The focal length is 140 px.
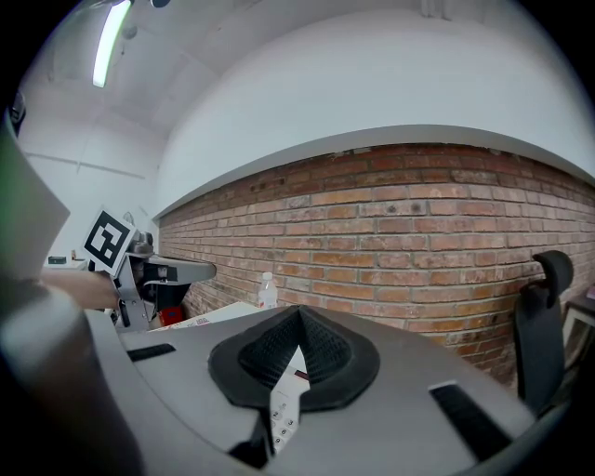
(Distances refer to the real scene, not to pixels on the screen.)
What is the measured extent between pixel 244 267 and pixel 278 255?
0.780ft

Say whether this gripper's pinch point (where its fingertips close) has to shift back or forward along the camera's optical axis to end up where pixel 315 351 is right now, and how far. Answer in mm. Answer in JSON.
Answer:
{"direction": "back", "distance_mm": 26}

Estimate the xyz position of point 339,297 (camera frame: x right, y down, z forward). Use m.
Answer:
(0.154, 0.230, 0.495)

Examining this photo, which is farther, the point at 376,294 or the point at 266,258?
the point at 266,258

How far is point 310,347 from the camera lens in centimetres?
8.6

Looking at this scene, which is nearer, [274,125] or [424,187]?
[424,187]

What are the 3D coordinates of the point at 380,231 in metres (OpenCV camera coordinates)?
(0.282, -0.018, 0.445)

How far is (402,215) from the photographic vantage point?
41.4 centimetres

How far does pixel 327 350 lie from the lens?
0.070 m

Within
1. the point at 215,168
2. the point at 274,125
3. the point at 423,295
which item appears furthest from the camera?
the point at 215,168

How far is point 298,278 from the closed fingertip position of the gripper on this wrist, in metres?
0.486

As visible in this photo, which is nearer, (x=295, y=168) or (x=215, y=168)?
(x=295, y=168)

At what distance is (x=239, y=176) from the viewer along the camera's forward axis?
2.216 ft

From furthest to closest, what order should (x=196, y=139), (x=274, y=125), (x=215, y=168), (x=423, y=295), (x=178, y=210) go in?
(x=178, y=210)
(x=196, y=139)
(x=215, y=168)
(x=274, y=125)
(x=423, y=295)

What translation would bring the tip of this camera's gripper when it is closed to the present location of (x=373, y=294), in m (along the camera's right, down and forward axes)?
(0.269, 0.149, 0.336)

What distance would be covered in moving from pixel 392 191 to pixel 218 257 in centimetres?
99.9

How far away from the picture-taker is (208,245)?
913mm

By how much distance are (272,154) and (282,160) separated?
0.054 m

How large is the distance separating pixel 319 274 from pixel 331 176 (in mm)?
397

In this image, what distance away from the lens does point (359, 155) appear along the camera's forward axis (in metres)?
0.482

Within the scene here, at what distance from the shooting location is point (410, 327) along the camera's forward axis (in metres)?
0.369

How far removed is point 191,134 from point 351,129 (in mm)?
1323

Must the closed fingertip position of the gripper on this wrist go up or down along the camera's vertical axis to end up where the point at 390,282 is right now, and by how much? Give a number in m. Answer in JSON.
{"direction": "down", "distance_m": 0.101}

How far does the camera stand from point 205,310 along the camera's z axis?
93.3 centimetres

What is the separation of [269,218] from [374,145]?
0.539 meters

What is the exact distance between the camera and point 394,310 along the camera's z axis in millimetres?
403

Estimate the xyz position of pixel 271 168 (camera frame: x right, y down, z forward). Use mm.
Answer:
(-145, -354, 678)
